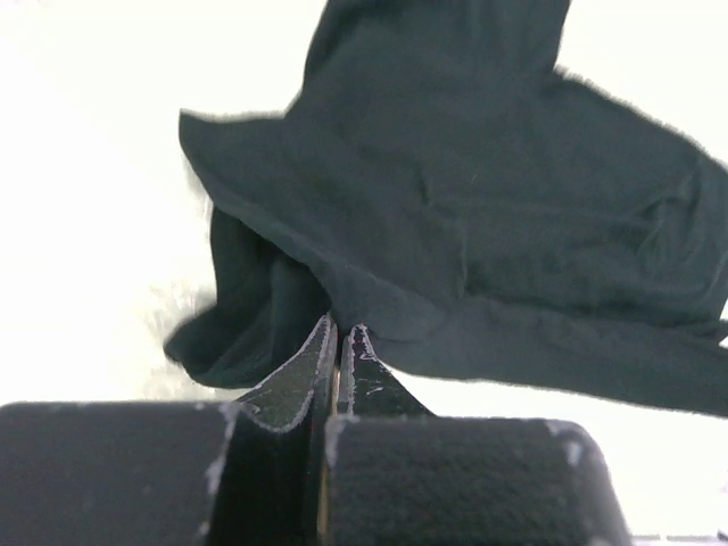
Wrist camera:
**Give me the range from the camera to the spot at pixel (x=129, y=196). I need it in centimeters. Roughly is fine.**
About 27 cm.

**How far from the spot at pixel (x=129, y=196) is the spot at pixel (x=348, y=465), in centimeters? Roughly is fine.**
About 29 cm apart.

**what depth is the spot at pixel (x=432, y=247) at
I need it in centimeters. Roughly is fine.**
Close to 36 cm.

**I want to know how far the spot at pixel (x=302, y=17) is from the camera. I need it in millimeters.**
About 306 mm from the camera.

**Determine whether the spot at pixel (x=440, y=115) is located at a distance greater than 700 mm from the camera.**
No

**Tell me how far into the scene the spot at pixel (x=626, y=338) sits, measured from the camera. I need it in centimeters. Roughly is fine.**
The spot at pixel (x=626, y=338) sits about 45 cm away.

